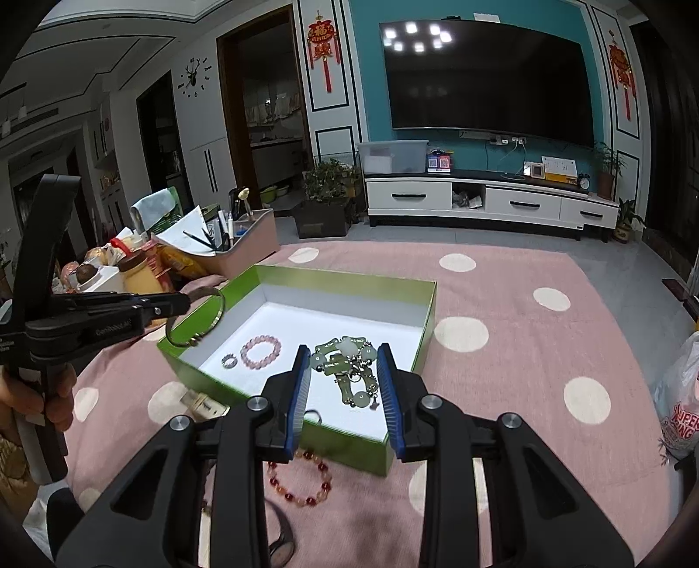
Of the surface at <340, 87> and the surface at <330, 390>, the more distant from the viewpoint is the surface at <340, 87>.
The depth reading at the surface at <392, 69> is 1.51 m.
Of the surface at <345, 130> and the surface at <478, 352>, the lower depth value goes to the surface at <478, 352>.
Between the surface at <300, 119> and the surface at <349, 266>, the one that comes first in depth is the surface at <349, 266>.
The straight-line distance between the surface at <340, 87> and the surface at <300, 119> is 2.13 m.
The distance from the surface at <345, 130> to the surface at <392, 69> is 0.64 m.
